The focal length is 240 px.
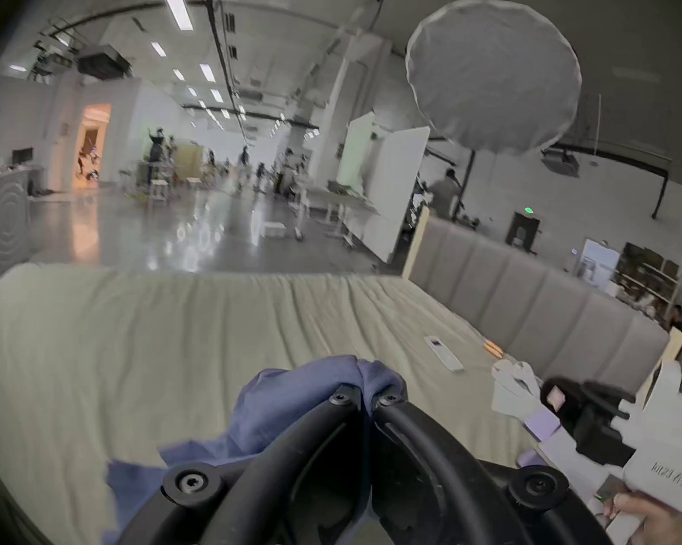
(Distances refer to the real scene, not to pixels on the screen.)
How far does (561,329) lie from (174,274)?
1.306 metres

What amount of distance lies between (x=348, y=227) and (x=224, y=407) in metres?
3.965

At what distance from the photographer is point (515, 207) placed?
19.780 feet

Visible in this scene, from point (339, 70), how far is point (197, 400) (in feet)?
22.852

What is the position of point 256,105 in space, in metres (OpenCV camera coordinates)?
(-2.694, -5.067, 6.153)

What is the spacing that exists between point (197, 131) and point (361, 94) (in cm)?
488.4

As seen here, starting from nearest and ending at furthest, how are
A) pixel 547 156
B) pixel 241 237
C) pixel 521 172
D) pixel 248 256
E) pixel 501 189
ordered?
pixel 248 256 < pixel 241 237 < pixel 547 156 < pixel 521 172 < pixel 501 189

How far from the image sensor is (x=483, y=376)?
583 millimetres

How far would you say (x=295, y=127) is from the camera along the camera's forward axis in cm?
641.5

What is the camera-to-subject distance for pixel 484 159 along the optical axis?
7073mm

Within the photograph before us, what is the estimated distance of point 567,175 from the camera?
424.5cm

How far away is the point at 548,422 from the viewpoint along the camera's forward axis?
1.306ft

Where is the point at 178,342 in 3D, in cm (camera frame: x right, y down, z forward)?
(-38.4, 16.0, 48.4)

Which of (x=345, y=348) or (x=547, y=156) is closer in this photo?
(x=345, y=348)

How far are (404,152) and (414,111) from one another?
17.323 feet

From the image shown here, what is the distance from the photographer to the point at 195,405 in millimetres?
352

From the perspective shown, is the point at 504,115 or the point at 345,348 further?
the point at 504,115

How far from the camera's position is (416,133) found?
2.534 m

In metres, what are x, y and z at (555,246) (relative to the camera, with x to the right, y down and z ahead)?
(5.644, -0.738, 4.797)

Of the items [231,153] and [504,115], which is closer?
[504,115]

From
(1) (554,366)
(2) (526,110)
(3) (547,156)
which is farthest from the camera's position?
(3) (547,156)

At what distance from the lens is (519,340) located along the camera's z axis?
26.00 inches

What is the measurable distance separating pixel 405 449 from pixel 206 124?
8.463 m
